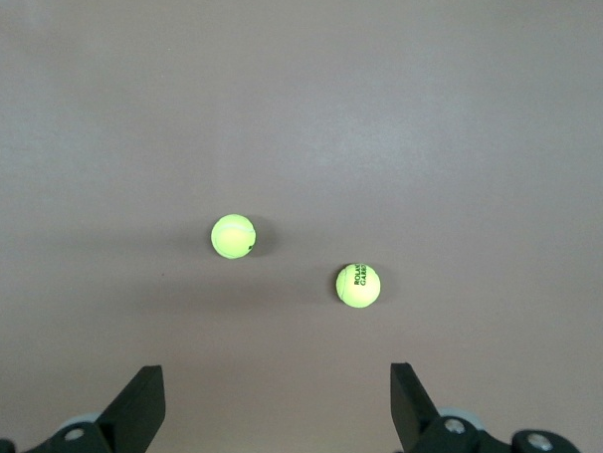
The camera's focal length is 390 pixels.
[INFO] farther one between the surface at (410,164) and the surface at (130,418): The surface at (410,164).
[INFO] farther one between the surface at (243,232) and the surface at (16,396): The surface at (16,396).
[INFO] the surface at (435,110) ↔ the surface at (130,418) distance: 60.4 centimetres.
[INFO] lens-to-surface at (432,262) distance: 63.5 centimetres.
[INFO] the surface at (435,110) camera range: 60.5 centimetres.
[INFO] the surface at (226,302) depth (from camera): 64.7 centimetres.
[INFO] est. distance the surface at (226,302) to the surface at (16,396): 41.4 centimetres.
